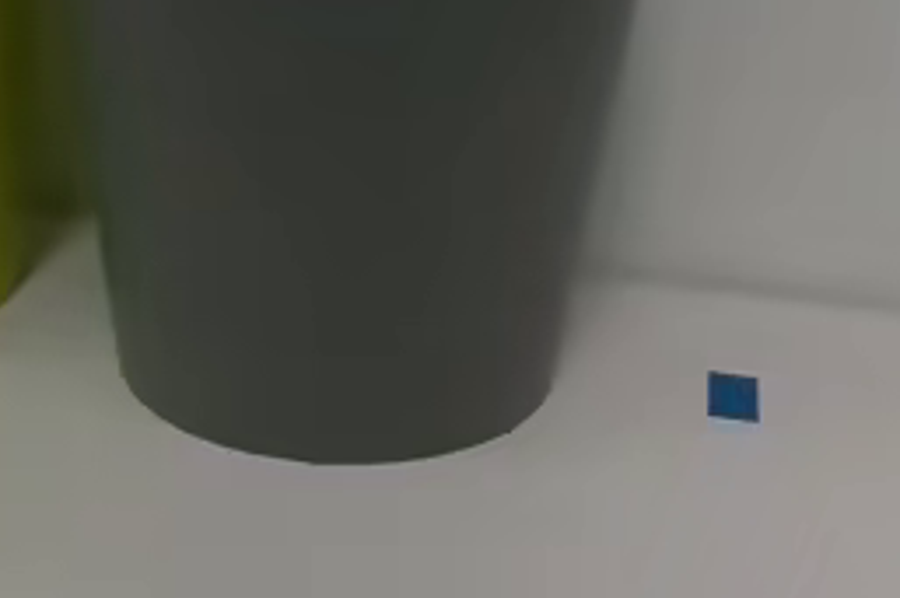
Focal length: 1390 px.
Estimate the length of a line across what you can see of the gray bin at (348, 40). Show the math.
Physical span ≈ 16.6 cm
Edge pixels: (63, 34), (605, 96)
Apparent span = sqrt((605 - 63)^2 + (96 - 34)^2) = 546 px
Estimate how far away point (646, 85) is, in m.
0.580
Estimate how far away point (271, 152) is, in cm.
39.1
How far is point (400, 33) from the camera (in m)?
0.374
